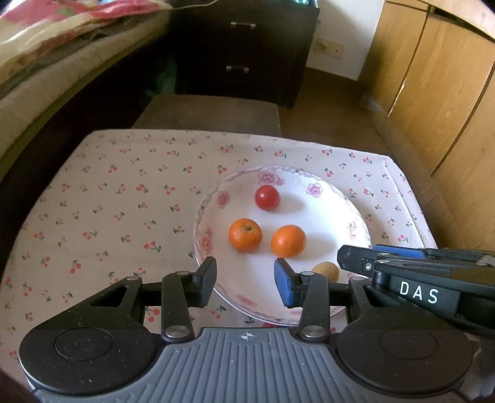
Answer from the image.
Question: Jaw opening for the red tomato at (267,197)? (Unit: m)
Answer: 0.029 m

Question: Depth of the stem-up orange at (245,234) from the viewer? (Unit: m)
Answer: 0.220 m

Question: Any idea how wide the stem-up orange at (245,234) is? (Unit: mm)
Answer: 34 mm

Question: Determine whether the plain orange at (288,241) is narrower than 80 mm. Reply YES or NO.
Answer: YES

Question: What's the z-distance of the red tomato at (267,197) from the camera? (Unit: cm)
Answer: 25.2 cm

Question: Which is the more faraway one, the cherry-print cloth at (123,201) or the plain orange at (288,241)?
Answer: The cherry-print cloth

